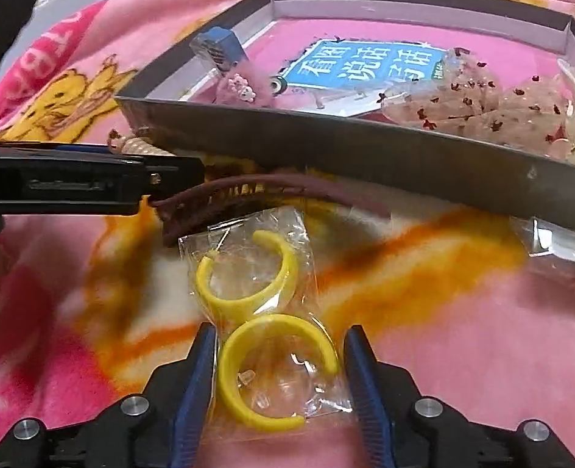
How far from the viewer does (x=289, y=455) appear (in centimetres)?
10.7

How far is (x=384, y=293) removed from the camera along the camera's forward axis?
13.9cm

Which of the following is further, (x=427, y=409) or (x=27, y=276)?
(x=27, y=276)

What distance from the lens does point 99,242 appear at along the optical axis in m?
0.184

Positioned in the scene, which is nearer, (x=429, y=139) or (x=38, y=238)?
(x=429, y=139)

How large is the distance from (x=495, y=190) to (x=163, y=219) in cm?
15.5

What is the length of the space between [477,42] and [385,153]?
0.667ft

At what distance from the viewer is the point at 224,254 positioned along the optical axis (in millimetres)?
140

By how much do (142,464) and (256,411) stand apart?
0.172ft

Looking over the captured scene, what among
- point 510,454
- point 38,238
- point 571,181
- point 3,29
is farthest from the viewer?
point 38,238

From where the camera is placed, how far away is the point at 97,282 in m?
0.167

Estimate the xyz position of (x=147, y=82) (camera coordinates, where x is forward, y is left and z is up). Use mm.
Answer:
(248, 103, 113)

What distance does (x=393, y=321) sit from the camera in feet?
0.428

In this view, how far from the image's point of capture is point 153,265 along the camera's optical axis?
170mm

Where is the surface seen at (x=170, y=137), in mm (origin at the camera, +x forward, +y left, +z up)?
(226, 74, 62)

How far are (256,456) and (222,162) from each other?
15.8cm

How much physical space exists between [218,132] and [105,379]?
13.9 cm

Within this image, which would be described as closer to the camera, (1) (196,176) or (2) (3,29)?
(2) (3,29)

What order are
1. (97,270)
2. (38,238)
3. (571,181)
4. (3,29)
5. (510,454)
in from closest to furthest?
(510,454), (3,29), (571,181), (97,270), (38,238)

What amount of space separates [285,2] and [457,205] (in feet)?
0.994

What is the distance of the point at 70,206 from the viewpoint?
11.9 centimetres

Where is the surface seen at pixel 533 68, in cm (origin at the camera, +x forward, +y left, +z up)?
(22.5, -19.2, 13.0)

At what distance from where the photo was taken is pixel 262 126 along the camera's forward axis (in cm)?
18.0
